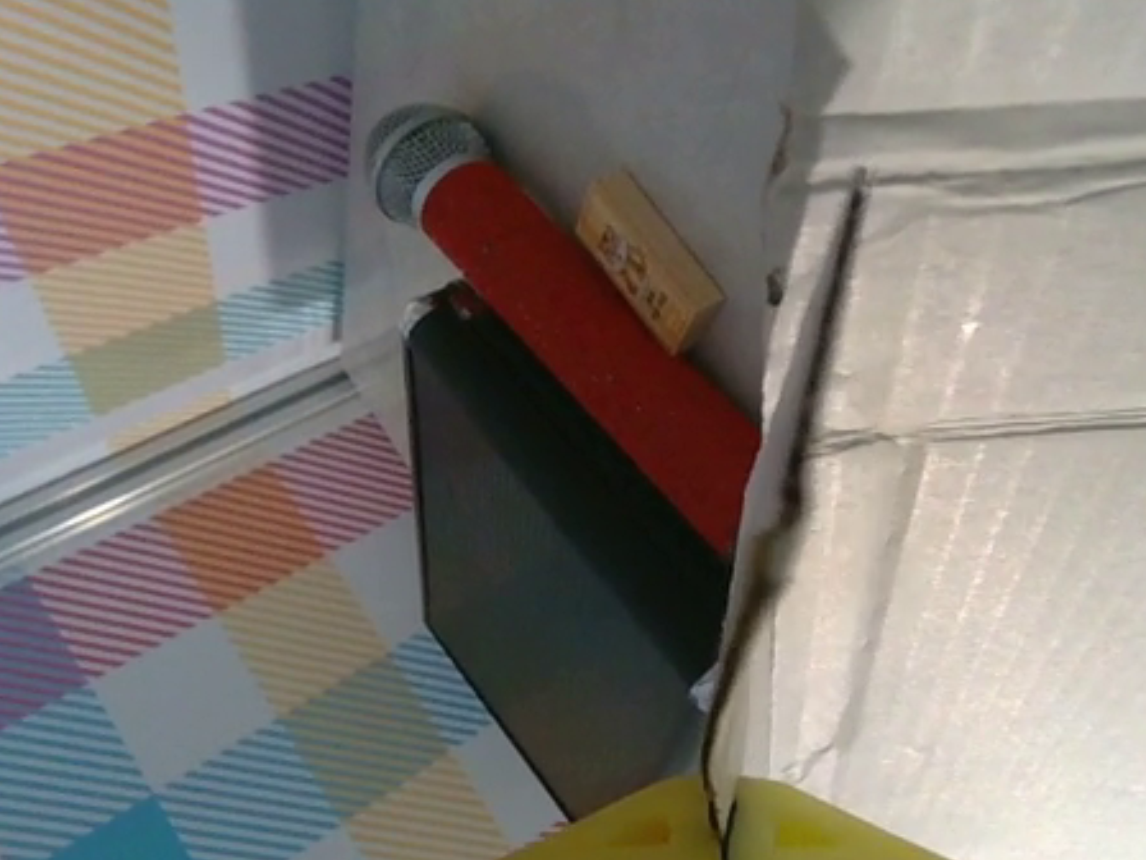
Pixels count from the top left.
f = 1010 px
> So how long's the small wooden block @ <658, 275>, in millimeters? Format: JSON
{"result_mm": 61}
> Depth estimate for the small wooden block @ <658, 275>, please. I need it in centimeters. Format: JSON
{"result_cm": 33.4}
